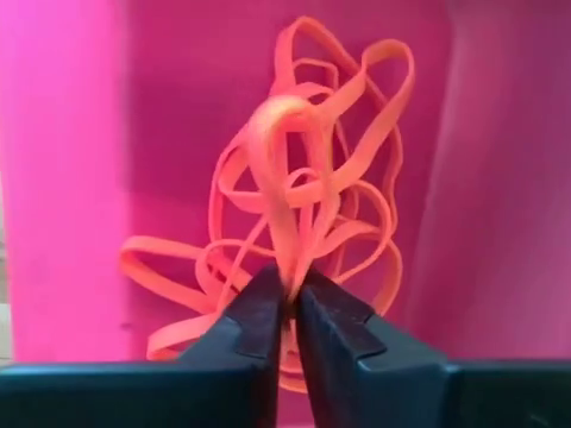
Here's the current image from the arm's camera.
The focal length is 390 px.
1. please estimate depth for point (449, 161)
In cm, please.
The depth is 14.1 centimetres.
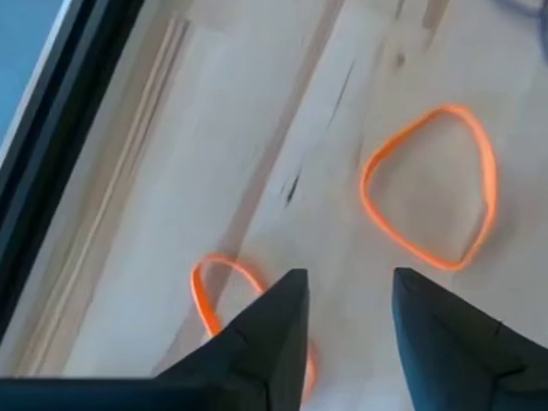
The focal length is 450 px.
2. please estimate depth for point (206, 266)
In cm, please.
The depth is 20.2 centimetres.
